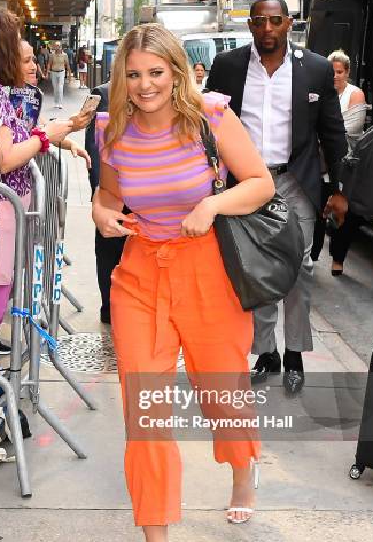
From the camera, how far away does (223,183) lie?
384 cm

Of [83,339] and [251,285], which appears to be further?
[83,339]

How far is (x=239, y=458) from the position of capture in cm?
409

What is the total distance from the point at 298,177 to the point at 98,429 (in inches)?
68.1

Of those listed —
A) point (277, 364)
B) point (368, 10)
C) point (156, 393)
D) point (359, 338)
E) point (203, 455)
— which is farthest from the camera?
point (368, 10)

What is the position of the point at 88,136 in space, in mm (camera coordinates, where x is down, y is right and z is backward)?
(-900, -654, -7255)

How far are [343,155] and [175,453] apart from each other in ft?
9.27

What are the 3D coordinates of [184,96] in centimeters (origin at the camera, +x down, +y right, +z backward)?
(-60, -1, -370)

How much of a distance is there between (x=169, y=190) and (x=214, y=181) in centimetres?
17

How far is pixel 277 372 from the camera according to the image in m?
6.31

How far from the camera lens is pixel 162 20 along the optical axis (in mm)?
25681

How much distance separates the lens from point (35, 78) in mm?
6818

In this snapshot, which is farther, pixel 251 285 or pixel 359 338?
pixel 359 338

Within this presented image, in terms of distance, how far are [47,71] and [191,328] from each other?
41.3 meters

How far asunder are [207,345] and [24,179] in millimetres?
1967

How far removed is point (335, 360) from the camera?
6.86 m

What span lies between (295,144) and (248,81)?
43 centimetres

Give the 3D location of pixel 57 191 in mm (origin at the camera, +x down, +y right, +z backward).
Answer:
(-402, -653, -5488)

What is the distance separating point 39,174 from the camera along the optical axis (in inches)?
203

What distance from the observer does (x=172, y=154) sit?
3746 millimetres

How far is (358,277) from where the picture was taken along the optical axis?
9.98 meters

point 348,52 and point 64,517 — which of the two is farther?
point 348,52

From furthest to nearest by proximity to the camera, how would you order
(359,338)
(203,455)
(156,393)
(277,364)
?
(359,338)
(277,364)
(203,455)
(156,393)
